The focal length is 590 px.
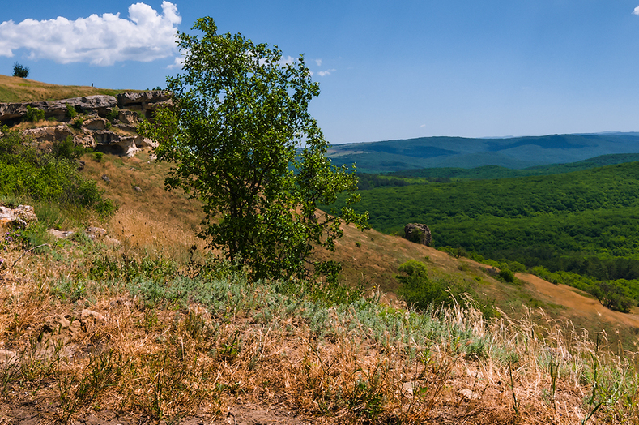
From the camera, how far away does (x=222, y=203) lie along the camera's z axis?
13.8m

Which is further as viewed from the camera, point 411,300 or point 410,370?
point 411,300

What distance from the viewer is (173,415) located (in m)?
4.50

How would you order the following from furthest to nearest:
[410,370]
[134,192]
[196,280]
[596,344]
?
[134,192] → [196,280] → [596,344] → [410,370]

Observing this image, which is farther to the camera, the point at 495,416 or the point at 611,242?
the point at 611,242

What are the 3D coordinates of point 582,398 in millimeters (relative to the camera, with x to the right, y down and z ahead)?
(2146, 1545, 5129)

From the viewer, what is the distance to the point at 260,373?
5.23 metres

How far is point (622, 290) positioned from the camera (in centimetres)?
5387

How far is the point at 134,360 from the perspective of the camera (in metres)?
5.09

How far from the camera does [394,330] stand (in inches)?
255

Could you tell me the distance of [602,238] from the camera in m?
84.0

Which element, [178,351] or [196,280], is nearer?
[178,351]

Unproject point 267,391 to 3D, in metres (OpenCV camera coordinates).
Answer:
(-0.47, 1.55, 5.06)

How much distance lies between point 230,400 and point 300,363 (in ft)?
2.64

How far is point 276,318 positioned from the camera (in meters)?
6.42

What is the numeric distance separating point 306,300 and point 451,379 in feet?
8.26

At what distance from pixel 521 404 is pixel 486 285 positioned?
3487cm

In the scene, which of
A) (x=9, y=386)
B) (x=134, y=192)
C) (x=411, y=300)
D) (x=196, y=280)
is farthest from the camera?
(x=134, y=192)

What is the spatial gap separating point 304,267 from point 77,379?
10506 millimetres

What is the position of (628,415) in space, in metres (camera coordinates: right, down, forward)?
(2.33, 1.56, 4.79)

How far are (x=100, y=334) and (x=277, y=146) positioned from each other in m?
8.35

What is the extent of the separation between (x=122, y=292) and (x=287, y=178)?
7.24 m

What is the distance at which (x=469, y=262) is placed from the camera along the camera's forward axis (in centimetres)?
4625
